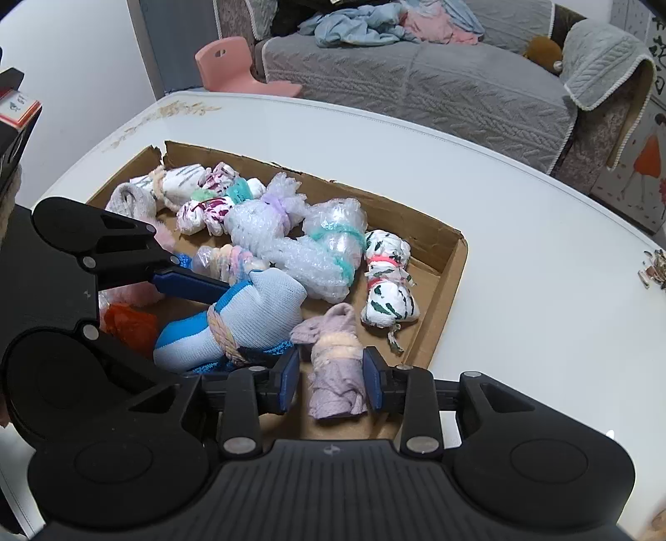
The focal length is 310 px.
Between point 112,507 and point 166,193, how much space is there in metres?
0.273

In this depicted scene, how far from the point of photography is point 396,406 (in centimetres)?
9.6

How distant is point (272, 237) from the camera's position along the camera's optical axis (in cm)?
19.7

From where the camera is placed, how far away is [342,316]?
0.164 metres

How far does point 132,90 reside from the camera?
0.924 m

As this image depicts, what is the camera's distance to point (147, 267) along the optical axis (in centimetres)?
14.4

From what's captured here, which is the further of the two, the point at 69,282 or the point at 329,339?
the point at 329,339

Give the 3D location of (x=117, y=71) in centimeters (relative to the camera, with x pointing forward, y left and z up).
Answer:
(80.4, 89.2, 88.9)

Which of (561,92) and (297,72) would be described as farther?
(297,72)

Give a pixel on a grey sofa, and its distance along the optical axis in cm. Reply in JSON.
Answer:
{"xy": [416, 83], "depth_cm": 80.0}

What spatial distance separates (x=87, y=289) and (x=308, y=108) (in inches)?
14.86

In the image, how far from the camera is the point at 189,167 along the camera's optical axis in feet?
0.825

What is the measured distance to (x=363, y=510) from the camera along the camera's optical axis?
0.040 m

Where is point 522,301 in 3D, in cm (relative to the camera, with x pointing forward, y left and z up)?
(20.7, -14.6, -1.2)

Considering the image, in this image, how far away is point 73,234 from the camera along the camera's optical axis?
108mm

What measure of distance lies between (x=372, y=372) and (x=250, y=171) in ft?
0.661

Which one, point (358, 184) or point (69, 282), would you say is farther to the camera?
point (358, 184)

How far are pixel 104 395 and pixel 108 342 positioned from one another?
0.075ft

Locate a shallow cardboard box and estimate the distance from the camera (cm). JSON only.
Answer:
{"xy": [452, 266], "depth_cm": 16.4}
